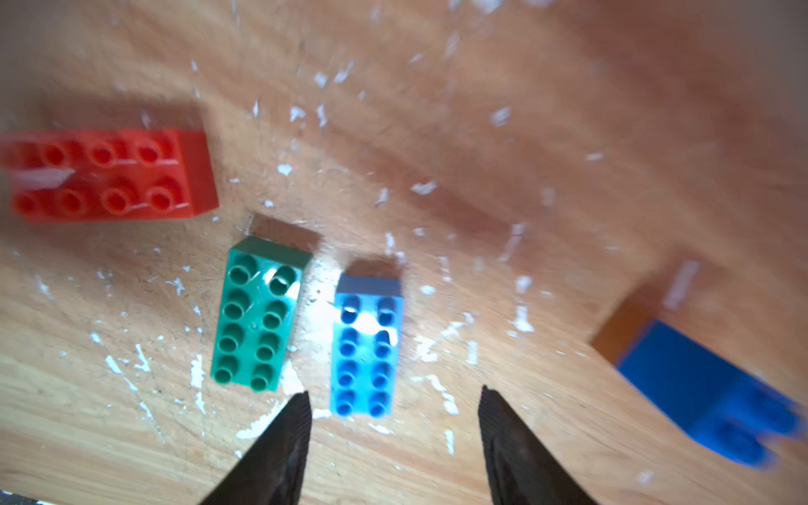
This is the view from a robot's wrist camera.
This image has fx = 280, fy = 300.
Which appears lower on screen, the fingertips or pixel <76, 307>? The fingertips are lower in the picture.
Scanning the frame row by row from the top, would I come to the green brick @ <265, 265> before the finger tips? Yes.
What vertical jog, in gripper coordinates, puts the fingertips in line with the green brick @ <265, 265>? It's 2.7 centimetres up.
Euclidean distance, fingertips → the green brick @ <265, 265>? It's 7.5 centimetres.
